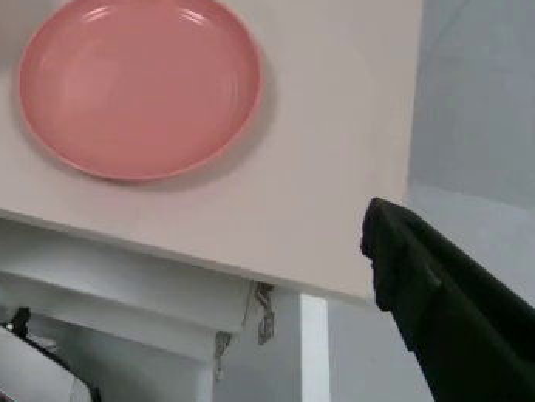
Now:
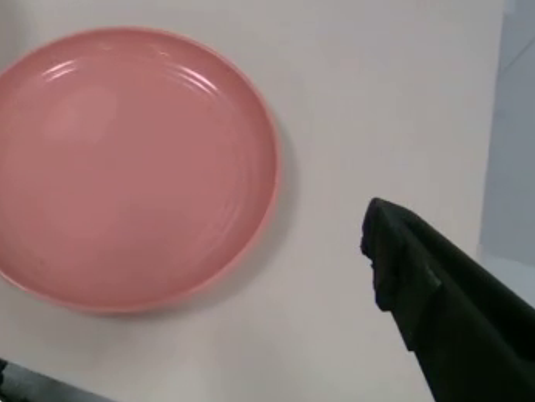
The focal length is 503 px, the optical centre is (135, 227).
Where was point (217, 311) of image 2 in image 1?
[223, 182]
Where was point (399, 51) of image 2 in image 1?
out of view
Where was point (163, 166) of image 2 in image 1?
[176, 85]
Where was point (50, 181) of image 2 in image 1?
[91, 101]
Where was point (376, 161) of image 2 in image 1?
[336, 72]
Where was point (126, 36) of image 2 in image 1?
out of view
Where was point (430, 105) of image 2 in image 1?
[376, 30]
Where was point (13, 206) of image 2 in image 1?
[64, 120]
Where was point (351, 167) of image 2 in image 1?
[317, 77]
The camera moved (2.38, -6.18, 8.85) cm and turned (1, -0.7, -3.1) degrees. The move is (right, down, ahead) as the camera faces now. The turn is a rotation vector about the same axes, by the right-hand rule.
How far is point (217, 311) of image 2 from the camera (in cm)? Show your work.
Same point in image 1: (223, 182)
Lens distortion: small
With the camera's turn undone = (223, 182) rotated by (-1, 0.7, 3.1) degrees = (231, 196)
Disparity in y = 196 - 311 = -115 px
Pixels from centre = 196 - 227 = -31 px
Depth = (focal length · move down - pixels from centre · move ahead) / disparity = (503 · (-6.18) - (-31) · 8.85) / (-115) = (-3108.54 - (-274.35)) / (-115) = -2834.19 / (-115) = 24.6 cm
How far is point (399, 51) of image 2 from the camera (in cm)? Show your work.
Same point in image 1: out of view, so can't triangulate
Estimated depth ≈ 29.6 cm
